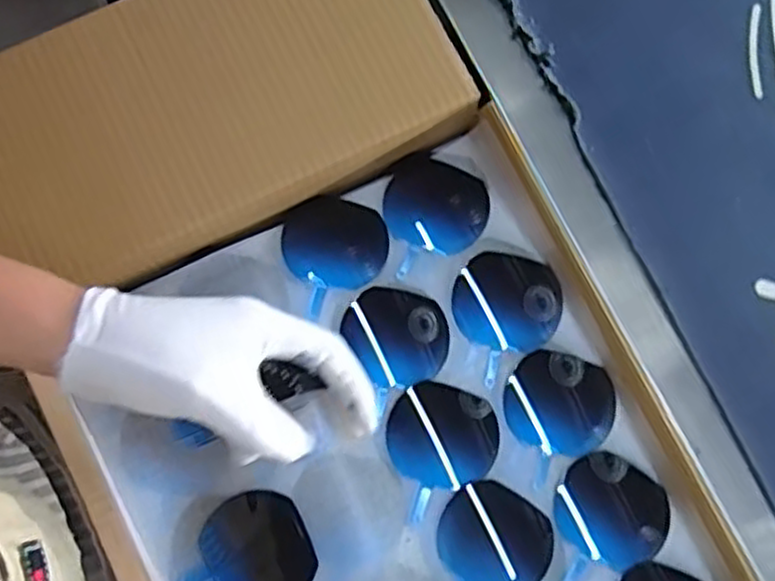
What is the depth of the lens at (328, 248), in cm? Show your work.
Endpoints: (280, 242), (389, 242)
Physical size: about 6.6 cm
Apparent size = 389 - 280 = 109 px
Focal length: about 740 px
Distance from the camera = focal length * physical size / apparent size = 740 * 6.6 / 109 = 44.8 cm
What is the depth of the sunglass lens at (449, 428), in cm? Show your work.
Endpoints: (384, 434), (499, 434)
Physical size: about 6.6 cm
Apparent size = 499 - 384 = 115 px
Distance from the camera = focal length * physical size / apparent size = 740 * 6.6 / 115 = 42.5 cm
